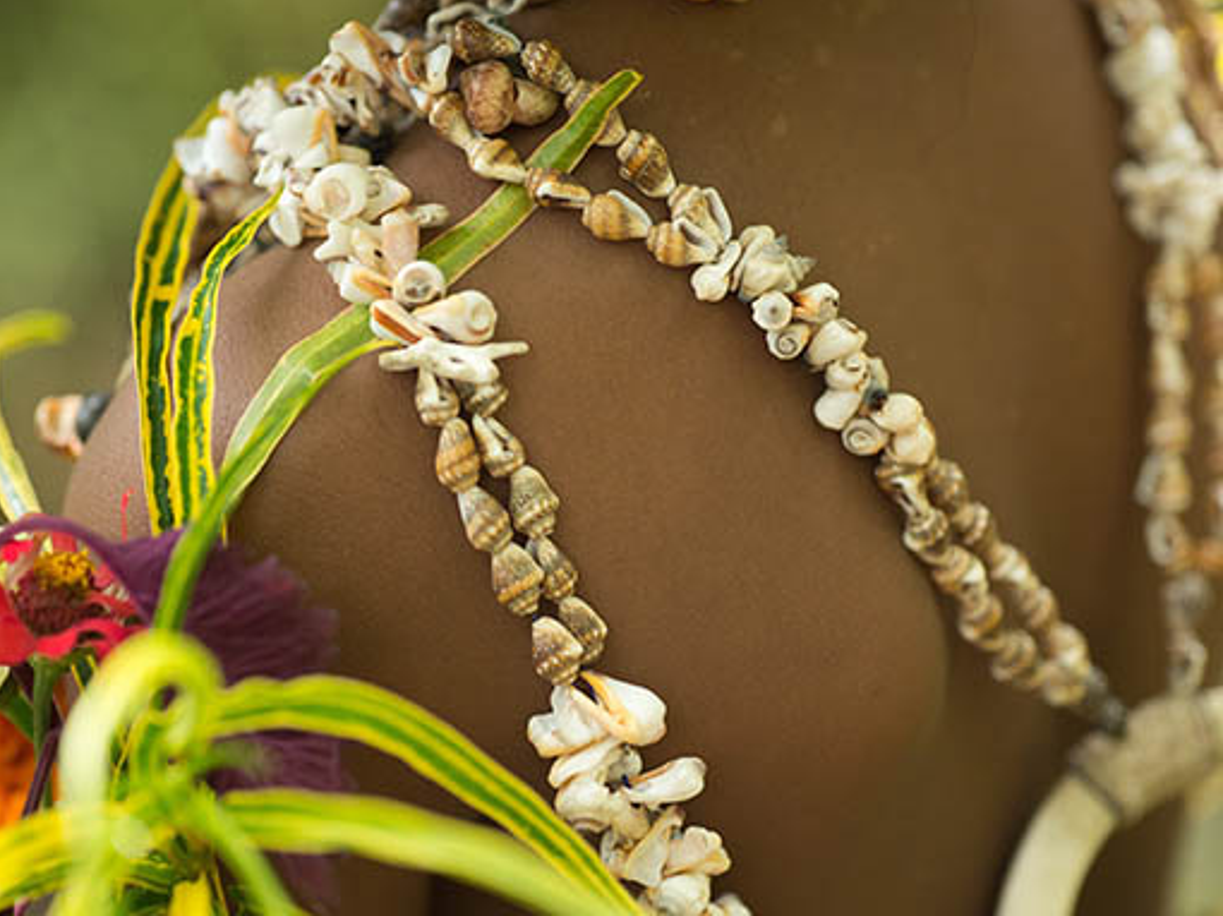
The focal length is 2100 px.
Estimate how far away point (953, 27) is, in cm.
48.6
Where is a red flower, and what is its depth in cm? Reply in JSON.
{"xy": [44, 605], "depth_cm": 37.7}
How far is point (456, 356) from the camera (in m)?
0.399
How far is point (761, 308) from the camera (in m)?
0.421
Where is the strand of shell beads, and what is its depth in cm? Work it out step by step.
Location: (845, 382)
Opposite edges: (466, 22), (1118, 722)
Size in pixels = sqrt((1118 - 466)^2 + (722 - 22)^2) = 957 px
True size: about 19.7 cm
Depth = focal length * true size / size in pixels = 2100 * 19.7 / 957 = 43.2 cm
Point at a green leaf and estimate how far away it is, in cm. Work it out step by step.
Location: (356, 344)
Opposite edges: (154, 622), (624, 70)
Size in pixels = sqrt((624 - 154)^2 + (622 - 70)^2) = 725 px
True size: about 13.8 cm
Depth = focal length * true size / size in pixels = 2100 * 13.8 / 725 = 40.0 cm
